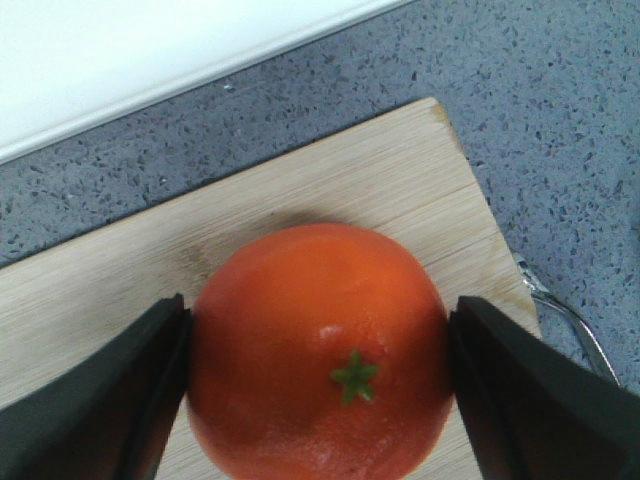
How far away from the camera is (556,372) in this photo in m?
0.078

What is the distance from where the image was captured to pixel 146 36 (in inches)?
6.94

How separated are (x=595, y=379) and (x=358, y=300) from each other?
1.74 inches

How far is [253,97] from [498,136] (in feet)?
0.306

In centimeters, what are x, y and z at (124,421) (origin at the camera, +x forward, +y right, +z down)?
(8.1, -3.2, 3.3)

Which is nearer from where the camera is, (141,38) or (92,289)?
(92,289)

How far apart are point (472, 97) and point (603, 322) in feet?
0.316

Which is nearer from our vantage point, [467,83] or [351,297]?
[351,297]

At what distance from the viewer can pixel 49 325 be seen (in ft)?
0.499

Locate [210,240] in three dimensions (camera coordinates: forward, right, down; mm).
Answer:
(158, -36, 7)

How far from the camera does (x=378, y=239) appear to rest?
0.122 meters

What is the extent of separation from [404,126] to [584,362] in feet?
0.350

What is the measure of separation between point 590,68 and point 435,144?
0.264ft

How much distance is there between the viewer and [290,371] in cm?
9.7

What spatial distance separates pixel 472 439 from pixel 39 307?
129 millimetres

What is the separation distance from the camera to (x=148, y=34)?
176 mm

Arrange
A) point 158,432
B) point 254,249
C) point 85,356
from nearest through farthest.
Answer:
point 158,432 < point 254,249 < point 85,356

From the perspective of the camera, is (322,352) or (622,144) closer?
(322,352)

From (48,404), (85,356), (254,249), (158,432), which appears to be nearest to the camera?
(48,404)

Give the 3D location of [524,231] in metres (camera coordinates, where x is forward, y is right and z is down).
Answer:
(0.184, 0.076, 0.005)

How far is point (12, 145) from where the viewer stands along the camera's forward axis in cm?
16.0

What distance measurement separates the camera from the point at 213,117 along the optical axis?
176 mm

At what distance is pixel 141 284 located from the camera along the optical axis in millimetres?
155
